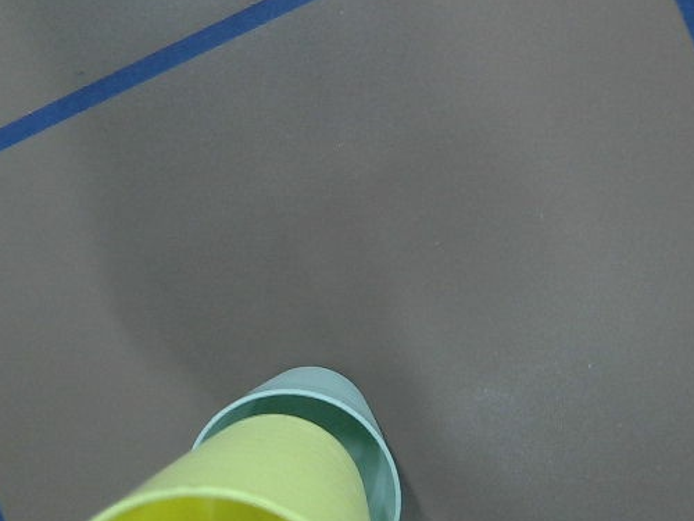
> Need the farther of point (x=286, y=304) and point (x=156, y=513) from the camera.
Farther: point (x=286, y=304)
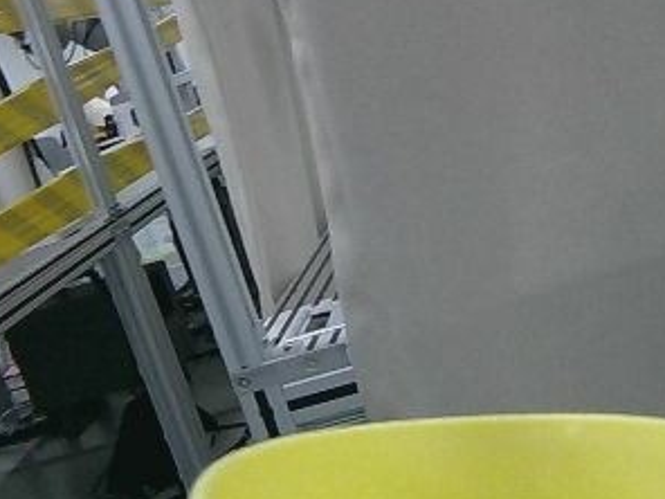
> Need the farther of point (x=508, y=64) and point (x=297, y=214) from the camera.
Farther: point (x=297, y=214)
